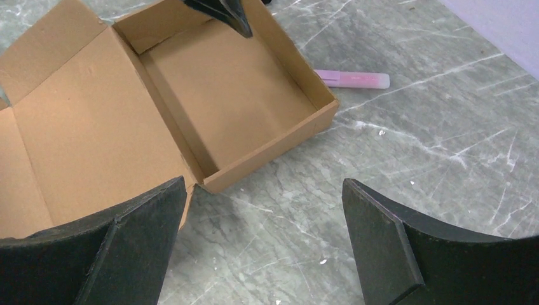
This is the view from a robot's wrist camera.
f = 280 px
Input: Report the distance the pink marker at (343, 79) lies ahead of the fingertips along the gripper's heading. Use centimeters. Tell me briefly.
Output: 24.9 cm.
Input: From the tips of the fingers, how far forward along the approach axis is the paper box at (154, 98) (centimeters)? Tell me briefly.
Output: 18.6 cm forward.
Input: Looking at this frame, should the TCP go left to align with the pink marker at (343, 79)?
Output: Nope
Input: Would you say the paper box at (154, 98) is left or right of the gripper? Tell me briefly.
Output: Left.
